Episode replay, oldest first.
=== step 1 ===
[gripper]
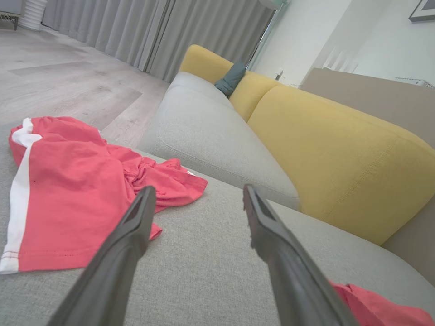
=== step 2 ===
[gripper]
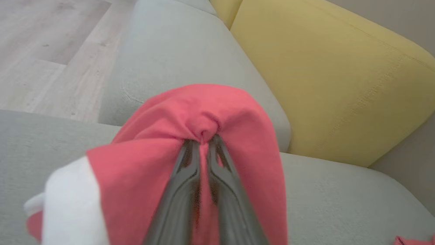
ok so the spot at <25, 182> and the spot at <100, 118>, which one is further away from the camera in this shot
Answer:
spot at <100, 118>
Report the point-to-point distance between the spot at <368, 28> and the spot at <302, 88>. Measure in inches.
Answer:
9.6
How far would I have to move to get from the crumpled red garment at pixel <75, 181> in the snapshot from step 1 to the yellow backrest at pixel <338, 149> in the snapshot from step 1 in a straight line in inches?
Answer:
31.3
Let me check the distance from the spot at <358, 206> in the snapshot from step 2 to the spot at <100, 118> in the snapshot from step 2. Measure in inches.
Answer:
24.2
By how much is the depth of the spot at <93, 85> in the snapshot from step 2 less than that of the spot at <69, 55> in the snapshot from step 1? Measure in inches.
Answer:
49.1
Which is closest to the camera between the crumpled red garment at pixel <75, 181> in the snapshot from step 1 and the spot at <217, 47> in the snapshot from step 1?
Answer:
crumpled red garment at pixel <75, 181> in the snapshot from step 1
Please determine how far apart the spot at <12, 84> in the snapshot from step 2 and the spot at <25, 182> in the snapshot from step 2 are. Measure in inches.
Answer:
32.5
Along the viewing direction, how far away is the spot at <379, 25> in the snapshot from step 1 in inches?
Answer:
67.3
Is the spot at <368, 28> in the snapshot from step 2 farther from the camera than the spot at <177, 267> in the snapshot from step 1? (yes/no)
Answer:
yes
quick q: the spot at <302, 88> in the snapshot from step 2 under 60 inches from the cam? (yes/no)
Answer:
yes
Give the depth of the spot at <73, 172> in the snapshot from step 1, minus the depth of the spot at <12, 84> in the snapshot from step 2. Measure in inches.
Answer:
-20.5
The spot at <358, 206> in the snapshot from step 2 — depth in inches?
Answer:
17.3
